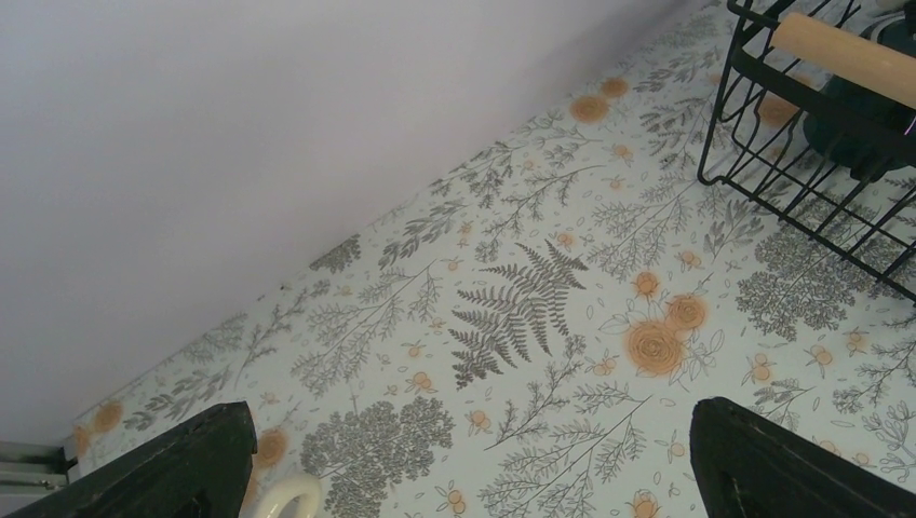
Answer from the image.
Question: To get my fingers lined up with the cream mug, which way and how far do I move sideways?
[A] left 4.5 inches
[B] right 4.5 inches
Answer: A

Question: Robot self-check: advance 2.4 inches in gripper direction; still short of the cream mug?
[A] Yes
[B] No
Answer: A

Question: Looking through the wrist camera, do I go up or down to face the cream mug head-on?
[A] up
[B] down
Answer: B

